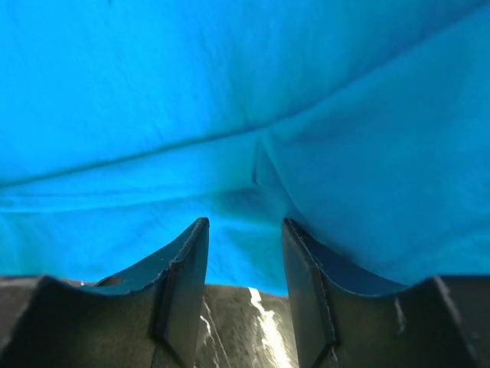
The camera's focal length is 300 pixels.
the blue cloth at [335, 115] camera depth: 12 cm
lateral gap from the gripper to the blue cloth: right by 4 cm
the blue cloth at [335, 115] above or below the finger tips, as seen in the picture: above
